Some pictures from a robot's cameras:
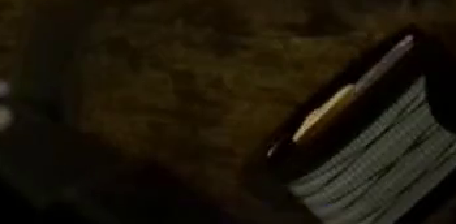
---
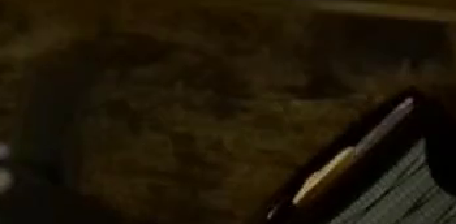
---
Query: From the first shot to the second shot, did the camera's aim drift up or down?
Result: up
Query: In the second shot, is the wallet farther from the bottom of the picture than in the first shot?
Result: no
